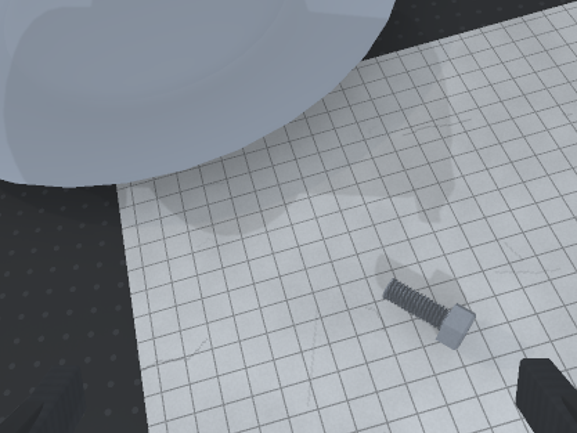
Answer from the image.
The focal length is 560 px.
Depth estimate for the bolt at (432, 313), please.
0.176 m
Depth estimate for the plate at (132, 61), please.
0.257 m
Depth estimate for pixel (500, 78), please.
0.234 m
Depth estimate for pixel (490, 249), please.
0.195 m
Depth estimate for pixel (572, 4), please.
0.251 m
